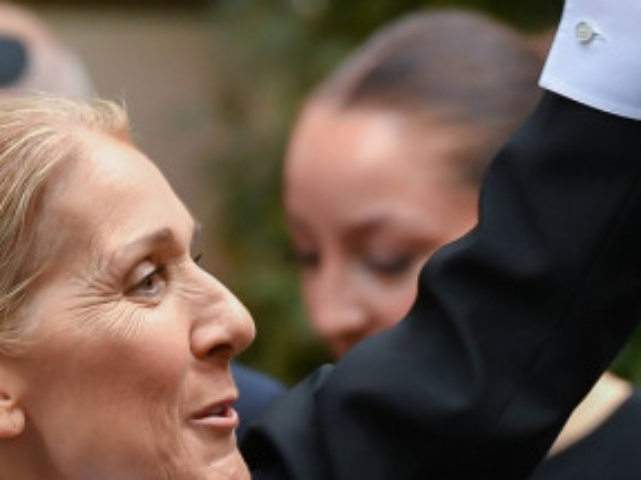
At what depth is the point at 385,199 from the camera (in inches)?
261

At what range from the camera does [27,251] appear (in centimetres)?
431

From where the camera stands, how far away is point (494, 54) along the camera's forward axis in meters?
6.96

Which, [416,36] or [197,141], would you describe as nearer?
[416,36]

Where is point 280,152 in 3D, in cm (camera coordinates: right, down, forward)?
(-10, -21, 1282)

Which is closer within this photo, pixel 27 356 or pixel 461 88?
pixel 27 356

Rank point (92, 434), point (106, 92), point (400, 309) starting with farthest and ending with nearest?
1. point (106, 92)
2. point (400, 309)
3. point (92, 434)

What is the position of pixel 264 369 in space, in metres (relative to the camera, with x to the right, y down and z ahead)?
(-0.13, 0.31, 12.47)

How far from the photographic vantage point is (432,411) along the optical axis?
15.0 feet

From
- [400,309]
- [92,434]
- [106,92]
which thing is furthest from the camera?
[106,92]

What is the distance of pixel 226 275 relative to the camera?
43.0 ft

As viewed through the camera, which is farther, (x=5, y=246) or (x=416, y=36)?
(x=416, y=36)

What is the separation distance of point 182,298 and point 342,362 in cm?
50

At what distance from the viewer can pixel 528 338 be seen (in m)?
4.59

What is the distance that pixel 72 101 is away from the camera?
4625 millimetres

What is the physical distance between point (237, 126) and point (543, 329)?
890cm

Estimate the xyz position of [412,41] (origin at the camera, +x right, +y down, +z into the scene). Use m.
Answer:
(0.12, -0.26, 6.98)

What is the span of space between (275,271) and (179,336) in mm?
8277

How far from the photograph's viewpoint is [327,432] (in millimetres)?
4735

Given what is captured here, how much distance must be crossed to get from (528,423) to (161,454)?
1.61 feet

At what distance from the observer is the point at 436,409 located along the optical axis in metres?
4.58

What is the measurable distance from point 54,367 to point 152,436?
11cm

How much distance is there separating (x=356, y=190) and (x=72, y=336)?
242 cm
